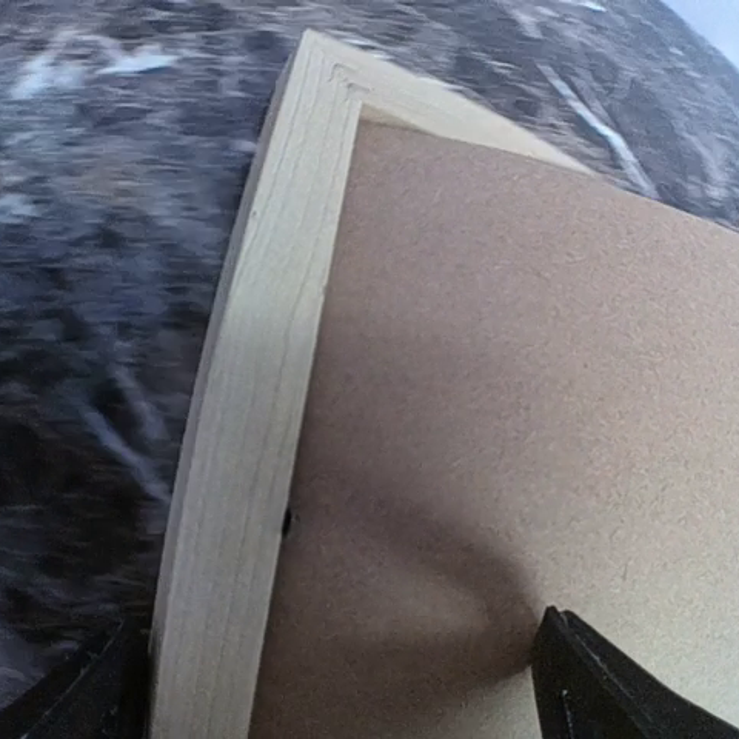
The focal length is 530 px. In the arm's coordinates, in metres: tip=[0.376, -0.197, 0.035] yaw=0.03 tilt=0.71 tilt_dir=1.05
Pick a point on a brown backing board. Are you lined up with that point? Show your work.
Brown backing board: pixel (570, 408)
Going straight down, the gripper lands at: (337, 647)
Offset right in the image ≈ 0.055 m
Offset up in the image ≈ 0.047 m
Image right, in the arm's axes = (cos(yaw), sin(yaw)) = (cos(0.03), sin(0.03)) = (1.000, 0.030)
Image up, in the arm's axes = (-sin(yaw), cos(yaw)) = (-0.030, 1.000)
Move = offset right × image right + offset up × image up = 0.055 × (1.000, 0.030) + 0.047 × (-0.030, 1.000) = (0.054, 0.049) m
Goal = tip + move = (0.376, -0.197) + (0.054, 0.049) = (0.430, -0.148) m
Length of the move = √(0.054² + 0.049²) = 0.073 m
Lined up (within 0.02 m)? 0.073 ≥ 0.02, so no
